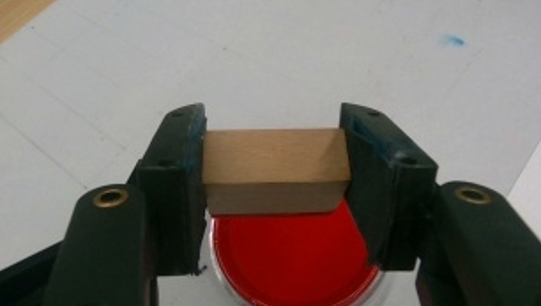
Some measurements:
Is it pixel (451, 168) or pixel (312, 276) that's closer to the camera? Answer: I'd say pixel (312, 276).
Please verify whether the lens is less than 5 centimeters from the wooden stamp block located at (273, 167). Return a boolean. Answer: false
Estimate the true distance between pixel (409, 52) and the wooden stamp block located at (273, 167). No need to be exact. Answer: About 18 centimeters, straight-line.
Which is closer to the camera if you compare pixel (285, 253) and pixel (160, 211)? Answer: That would be pixel (160, 211).
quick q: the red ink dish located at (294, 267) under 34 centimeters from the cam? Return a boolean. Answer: true
